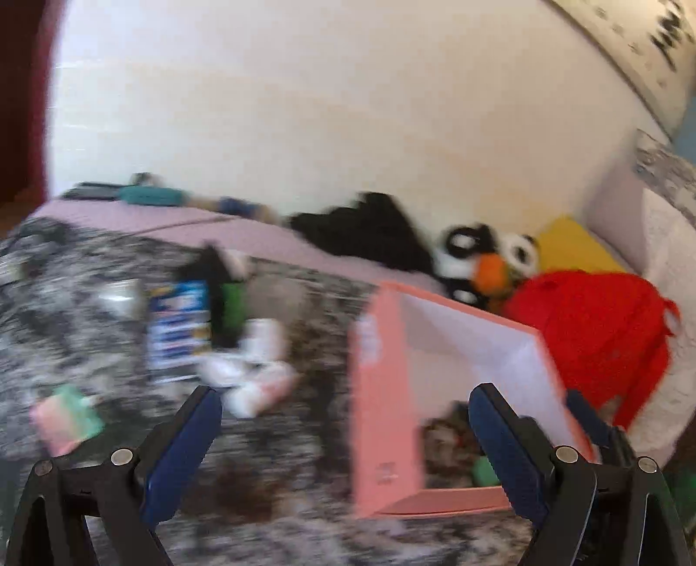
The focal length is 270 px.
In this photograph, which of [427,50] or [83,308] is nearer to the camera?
[83,308]

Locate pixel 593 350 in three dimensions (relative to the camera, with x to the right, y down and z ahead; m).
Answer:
(0.551, 0.133, 0.507)

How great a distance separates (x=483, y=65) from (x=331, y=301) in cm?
67.2

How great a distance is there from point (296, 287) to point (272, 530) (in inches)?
15.64

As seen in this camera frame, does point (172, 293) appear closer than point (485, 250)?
Yes

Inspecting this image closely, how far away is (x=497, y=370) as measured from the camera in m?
0.597

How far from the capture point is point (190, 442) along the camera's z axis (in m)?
0.079

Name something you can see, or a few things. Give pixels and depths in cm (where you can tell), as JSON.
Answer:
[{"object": "mottled grey cloth", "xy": [78, 314]}, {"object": "blue-and-white pack", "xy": [175, 327], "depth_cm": 38.8}]

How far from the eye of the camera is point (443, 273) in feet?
2.540

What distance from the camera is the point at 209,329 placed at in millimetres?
399

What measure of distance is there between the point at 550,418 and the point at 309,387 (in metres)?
0.426

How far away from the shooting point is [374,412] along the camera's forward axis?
1.213ft

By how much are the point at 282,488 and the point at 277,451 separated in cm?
5.0

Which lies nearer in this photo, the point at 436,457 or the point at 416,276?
the point at 436,457

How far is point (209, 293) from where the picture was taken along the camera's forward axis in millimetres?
427

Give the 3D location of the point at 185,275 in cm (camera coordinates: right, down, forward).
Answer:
(-26.4, -2.5, 46.2)

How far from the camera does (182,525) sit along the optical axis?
0.723 feet

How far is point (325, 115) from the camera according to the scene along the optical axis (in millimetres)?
621
